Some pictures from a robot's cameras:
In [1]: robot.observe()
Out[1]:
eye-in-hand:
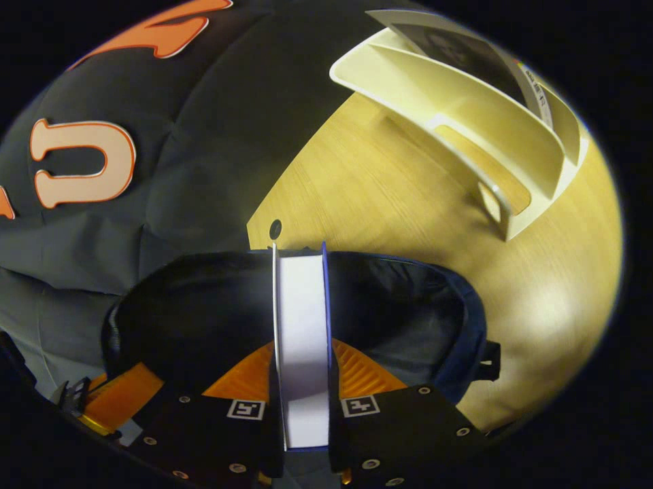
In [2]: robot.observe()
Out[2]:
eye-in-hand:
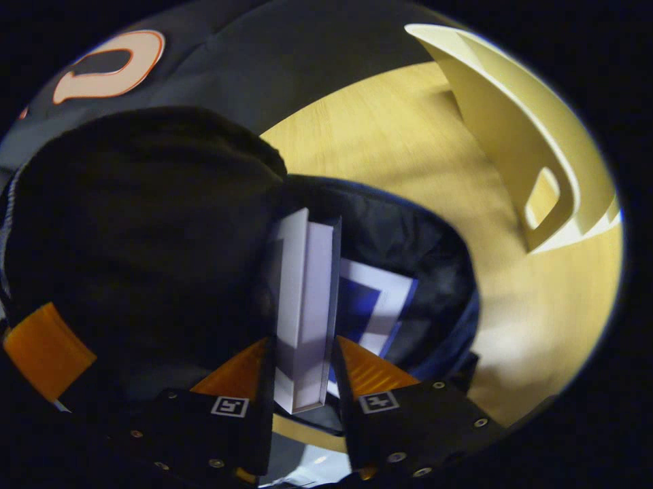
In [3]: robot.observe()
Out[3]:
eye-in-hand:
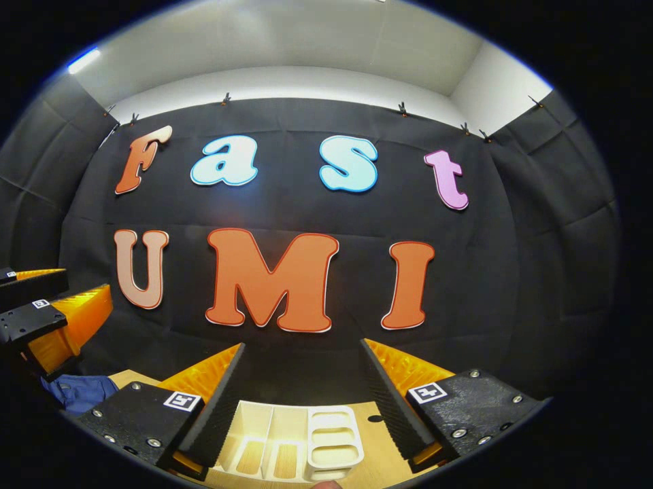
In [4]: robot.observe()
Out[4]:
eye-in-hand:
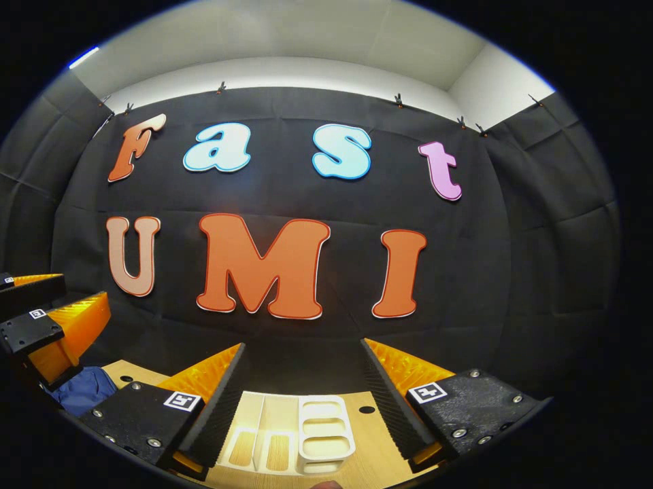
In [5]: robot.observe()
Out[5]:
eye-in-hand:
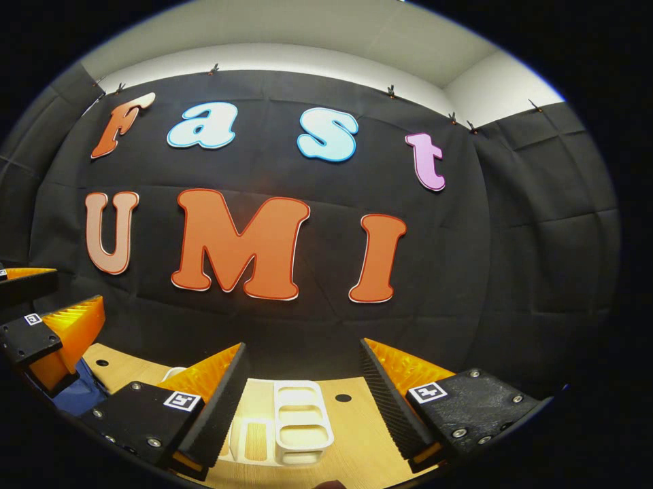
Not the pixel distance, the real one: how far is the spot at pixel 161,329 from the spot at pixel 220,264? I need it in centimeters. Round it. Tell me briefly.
The distance is about 35 cm.
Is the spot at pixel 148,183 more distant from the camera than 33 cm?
Yes
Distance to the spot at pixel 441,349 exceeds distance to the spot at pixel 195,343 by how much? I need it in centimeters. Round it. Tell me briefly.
Approximately 22 cm.
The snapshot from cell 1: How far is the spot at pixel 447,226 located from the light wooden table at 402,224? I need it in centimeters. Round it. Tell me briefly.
Roughly 7 cm in a straight line.
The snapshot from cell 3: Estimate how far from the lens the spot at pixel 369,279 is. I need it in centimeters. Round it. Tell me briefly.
About 61 cm.
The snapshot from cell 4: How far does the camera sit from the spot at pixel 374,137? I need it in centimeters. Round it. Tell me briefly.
About 66 cm.
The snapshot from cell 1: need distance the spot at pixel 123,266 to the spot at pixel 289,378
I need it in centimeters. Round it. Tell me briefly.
They're about 82 cm apart.
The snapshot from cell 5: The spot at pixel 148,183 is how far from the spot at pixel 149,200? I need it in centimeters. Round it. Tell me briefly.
Roughly 7 cm in a straight line.
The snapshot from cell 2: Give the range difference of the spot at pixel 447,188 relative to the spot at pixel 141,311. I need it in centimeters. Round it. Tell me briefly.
It's 16 cm deeper.
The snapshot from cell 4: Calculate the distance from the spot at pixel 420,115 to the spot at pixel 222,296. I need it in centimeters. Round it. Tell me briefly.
About 109 cm, straight-line.
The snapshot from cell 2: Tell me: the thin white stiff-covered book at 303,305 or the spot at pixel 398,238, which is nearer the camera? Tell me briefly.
Closer: the thin white stiff-covered book at 303,305
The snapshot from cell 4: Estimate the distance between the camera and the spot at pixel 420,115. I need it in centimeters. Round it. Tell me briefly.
The spot at pixel 420,115 sits about 73 cm away.
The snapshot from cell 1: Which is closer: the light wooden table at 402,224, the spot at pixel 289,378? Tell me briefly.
the spot at pixel 289,378
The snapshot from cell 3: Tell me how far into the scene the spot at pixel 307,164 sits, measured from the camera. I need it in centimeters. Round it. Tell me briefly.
About 63 cm.
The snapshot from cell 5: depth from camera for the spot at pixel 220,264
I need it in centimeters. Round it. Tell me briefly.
About 54 cm from the camera.
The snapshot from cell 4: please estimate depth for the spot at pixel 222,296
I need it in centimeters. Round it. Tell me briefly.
Approximately 55 cm.
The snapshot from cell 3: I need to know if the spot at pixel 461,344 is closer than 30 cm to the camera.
No
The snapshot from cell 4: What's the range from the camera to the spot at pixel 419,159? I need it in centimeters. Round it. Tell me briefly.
69 cm.
